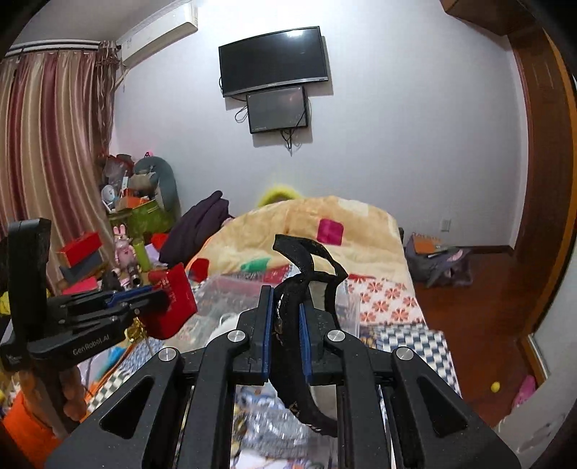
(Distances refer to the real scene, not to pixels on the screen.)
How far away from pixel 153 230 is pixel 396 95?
2.014 metres

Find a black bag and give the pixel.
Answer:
(307,274)

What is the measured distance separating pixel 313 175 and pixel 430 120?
3.109 feet

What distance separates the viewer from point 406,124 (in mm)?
1162

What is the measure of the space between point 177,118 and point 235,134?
0.558 metres

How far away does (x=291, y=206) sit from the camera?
80.7 centimetres

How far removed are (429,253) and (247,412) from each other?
1327mm

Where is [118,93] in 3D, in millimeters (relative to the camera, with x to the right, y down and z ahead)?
(-1662, -1486, 1436)

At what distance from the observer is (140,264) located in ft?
3.353

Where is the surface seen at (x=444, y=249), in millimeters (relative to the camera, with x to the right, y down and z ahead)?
(1002, 62, 1107)

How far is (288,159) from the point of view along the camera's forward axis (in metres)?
1.463

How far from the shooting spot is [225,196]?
5.511ft

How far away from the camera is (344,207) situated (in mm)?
766

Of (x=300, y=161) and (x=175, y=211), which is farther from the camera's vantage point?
(x=175, y=211)

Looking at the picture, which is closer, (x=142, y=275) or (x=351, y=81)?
(x=142, y=275)

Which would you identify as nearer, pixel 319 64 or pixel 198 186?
pixel 319 64

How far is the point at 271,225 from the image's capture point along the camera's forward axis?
30.64 inches

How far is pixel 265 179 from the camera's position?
1557 mm
